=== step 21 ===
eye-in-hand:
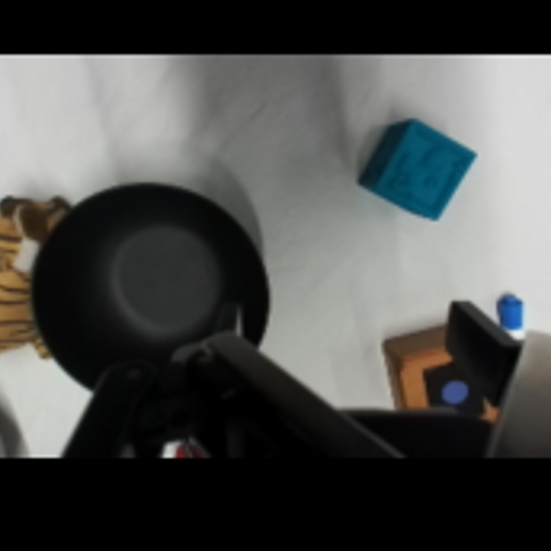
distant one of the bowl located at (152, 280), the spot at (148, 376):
The bowl located at (152, 280)
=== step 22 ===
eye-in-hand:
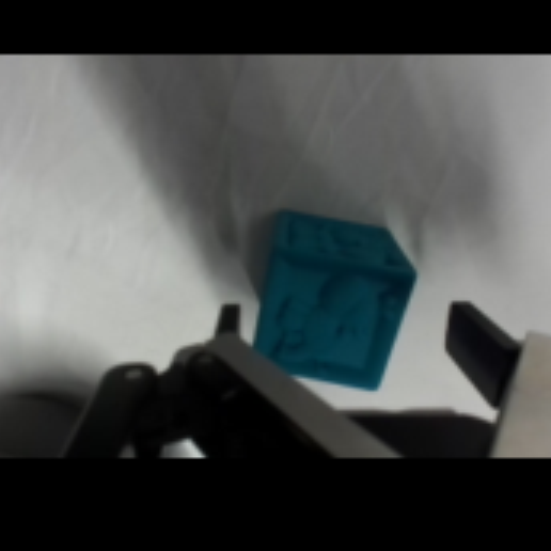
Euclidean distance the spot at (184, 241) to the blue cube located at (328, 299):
8.4 centimeters
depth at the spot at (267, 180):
17.9 centimeters
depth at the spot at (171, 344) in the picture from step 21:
34.9 centimeters
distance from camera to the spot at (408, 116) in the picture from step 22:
16.6 centimeters
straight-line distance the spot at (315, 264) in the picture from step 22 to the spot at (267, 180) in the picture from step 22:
5.8 centimeters
